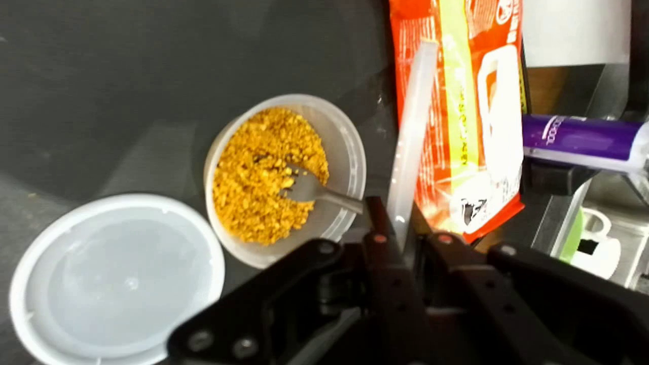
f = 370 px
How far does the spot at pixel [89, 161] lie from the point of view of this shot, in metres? 0.210 metres.
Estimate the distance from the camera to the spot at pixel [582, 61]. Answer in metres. Close to 0.429 metres.
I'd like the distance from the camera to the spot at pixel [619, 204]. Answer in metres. Around 0.691 metres.
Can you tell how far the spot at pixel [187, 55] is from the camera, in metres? Somewhere near 0.225 metres.
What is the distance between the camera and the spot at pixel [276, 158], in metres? Depth: 0.264 metres.
